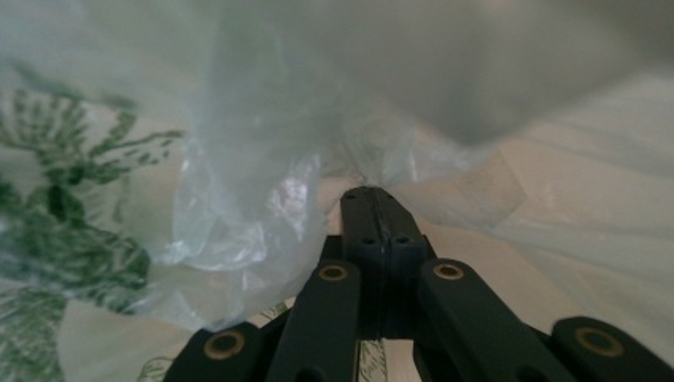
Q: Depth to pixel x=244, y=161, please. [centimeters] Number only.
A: 15.8
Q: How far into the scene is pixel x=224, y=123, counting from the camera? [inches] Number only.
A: 6.2
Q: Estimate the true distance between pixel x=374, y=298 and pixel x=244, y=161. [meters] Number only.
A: 0.097
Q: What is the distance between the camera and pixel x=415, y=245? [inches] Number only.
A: 3.3
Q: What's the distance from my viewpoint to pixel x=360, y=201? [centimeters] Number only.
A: 12.9
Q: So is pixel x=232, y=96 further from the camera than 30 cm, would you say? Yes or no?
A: no
